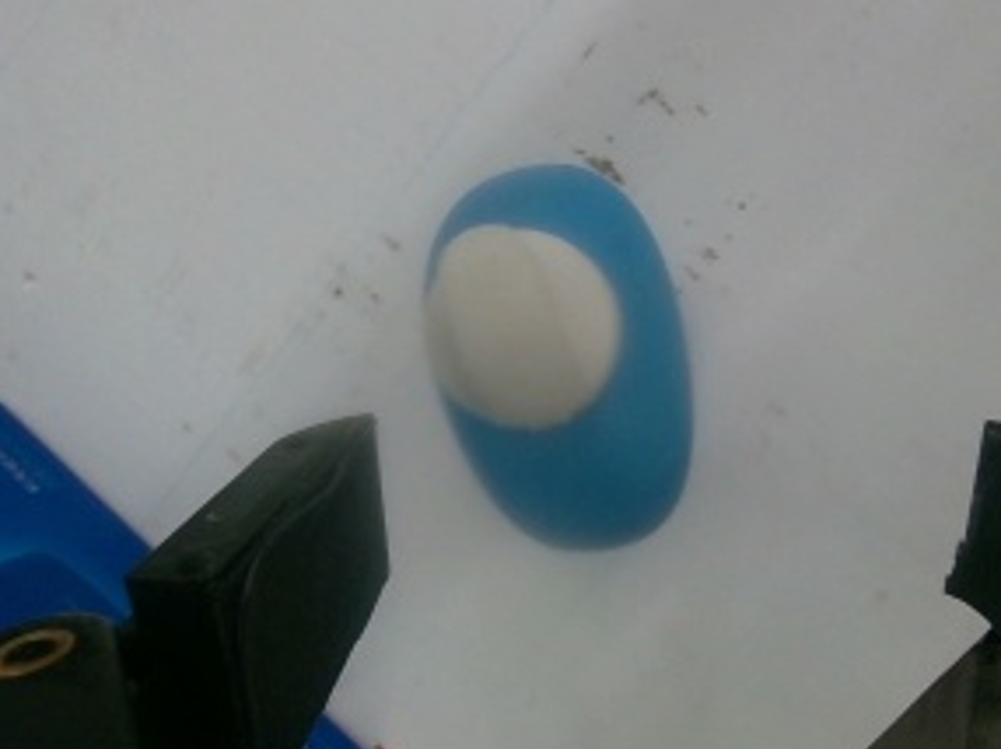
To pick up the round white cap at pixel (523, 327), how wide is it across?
3.3 cm
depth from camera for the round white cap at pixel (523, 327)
12.1 cm
